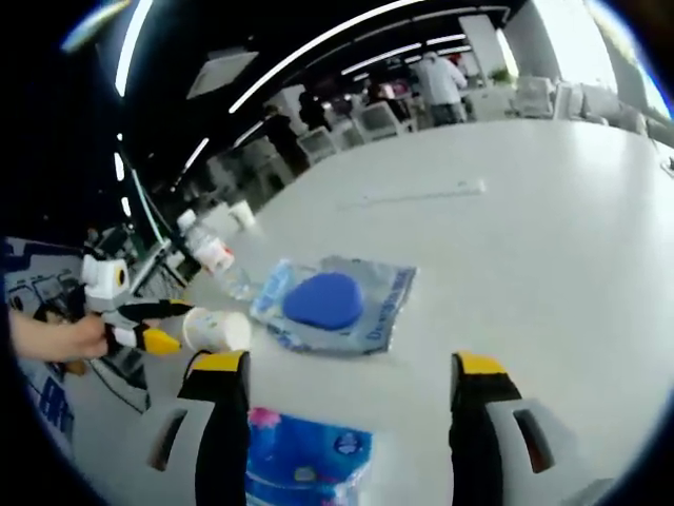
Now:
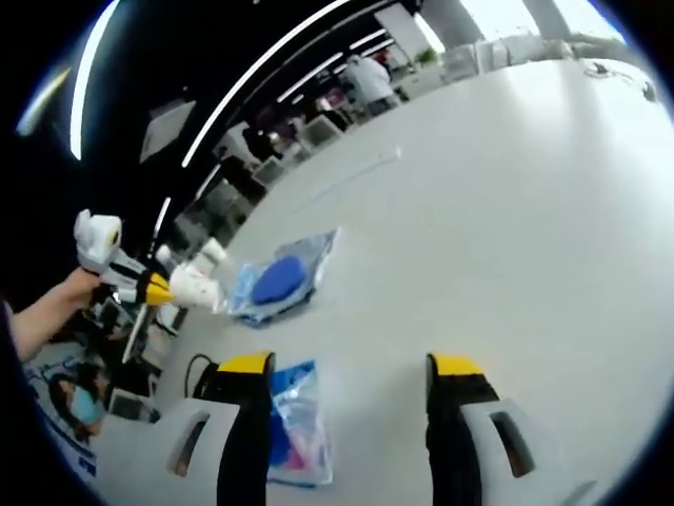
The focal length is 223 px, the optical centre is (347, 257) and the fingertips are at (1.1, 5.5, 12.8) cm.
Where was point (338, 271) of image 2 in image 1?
[408, 325]
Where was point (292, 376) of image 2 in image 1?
[337, 439]
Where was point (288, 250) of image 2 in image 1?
[340, 265]
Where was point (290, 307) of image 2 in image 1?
[343, 351]
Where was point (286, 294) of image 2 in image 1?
[336, 327]
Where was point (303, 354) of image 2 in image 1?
[357, 419]
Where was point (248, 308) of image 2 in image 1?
[278, 318]
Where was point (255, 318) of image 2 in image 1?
[288, 337]
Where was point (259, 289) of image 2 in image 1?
[297, 302]
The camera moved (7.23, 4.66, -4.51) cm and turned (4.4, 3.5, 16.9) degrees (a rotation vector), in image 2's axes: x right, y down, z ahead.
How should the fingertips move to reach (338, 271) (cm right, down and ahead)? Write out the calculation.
In image 1: (408, 325)
Lens distortion: small
Without the rotation = (408, 325) rotated by (-4.4, -3.5, -16.9) degrees = (415, 324)
Parallax in x = 415 - 338 = 77 px
Pixels from centre = 415 - 347 = 68 px
Depth = (focal length · move right - pixels from centre · move ahead) / parallax = (223 · 7.23 - 68 · (-4.51)) / 77 = (1612.29 - (-306.68)) / 77 = 1918.97 / 77 = 24.9 cm
Right of the camera = (x - centre x) · depth / focal length = (338 - 347) · 24.9 / 223 = -1.0 cm
Down from the camera = (y - centre y) · depth / focal length = (271 - 257) · 24.9 / 223 = 1.6 cm
From the fingertips = (right, down, depth) - fingertips = (-1.0, 1.6, 24.9) - (1.1, 5.5, 12.8) = (-2.1, -3.9, 12.1) cm
Would closing now pinch that exact spot? no
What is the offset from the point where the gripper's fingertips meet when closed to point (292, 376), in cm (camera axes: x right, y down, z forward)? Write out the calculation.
In image 1: (337, 439)
Lens distortion: too large to triangulate
Depth ≈ 16.3 cm
Right of the camera ≈ -4.6 cm
Down from the camera ≈ 10.0 cm
From the fingertips = (right, down, depth) - fingertips = (-4.6, 10.0, 16.3) - (1.1, 5.5, 12.8) = (-5.7, 4.5, 3.5) cm
Would closing now pinch that exact spot? no
